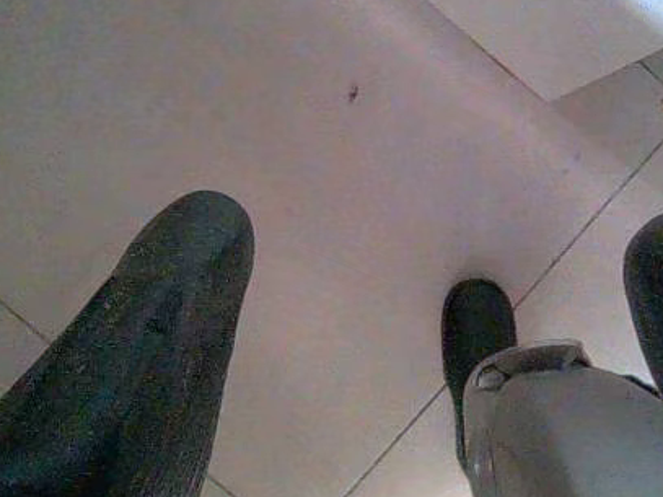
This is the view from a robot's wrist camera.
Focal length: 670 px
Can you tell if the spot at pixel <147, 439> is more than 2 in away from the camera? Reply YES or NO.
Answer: YES
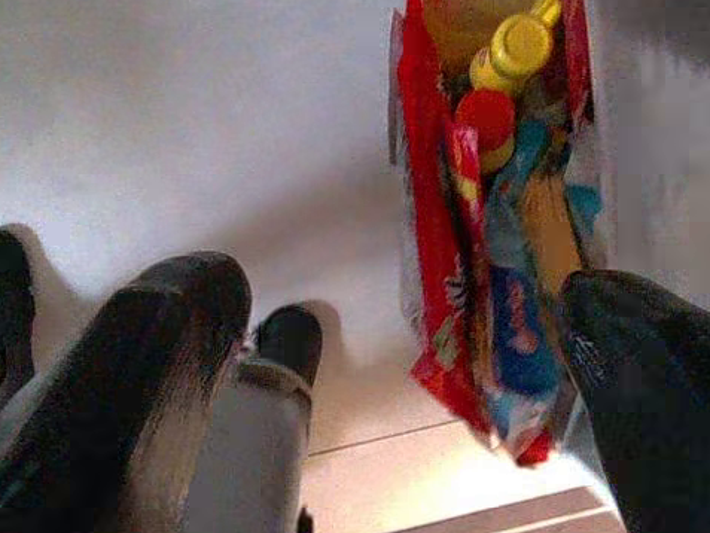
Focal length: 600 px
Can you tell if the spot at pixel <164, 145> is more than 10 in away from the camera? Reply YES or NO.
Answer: YES
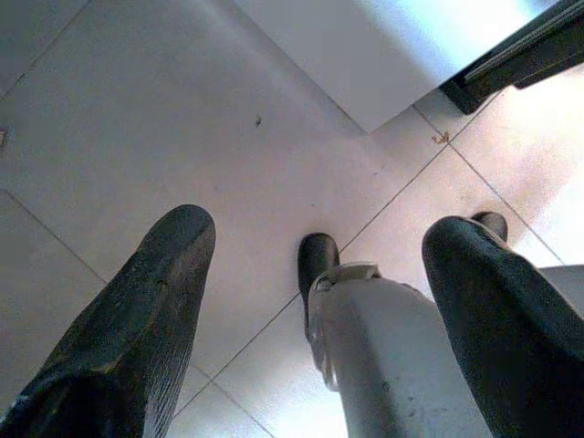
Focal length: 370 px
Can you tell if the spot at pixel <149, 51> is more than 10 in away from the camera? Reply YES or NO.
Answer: YES
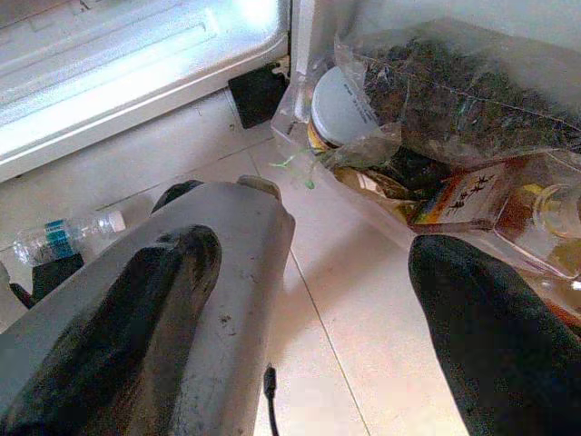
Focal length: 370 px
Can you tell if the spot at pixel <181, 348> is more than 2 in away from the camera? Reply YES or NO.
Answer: YES
